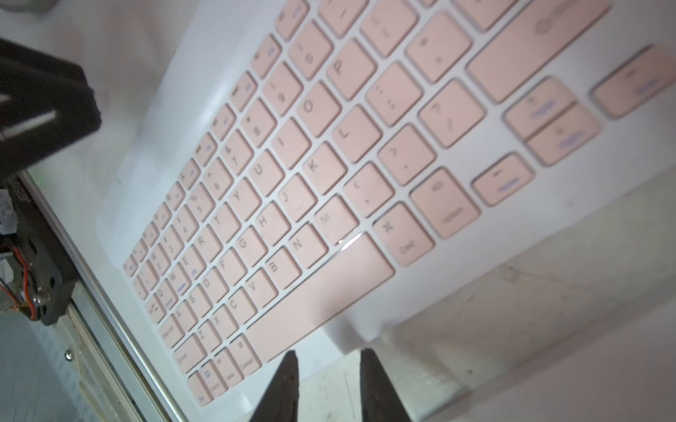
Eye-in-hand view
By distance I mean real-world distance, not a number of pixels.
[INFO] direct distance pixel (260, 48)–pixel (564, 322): 6 in.
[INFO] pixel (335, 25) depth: 4 in.
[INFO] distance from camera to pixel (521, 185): 3 in.
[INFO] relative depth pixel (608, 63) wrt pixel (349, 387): -2 in.
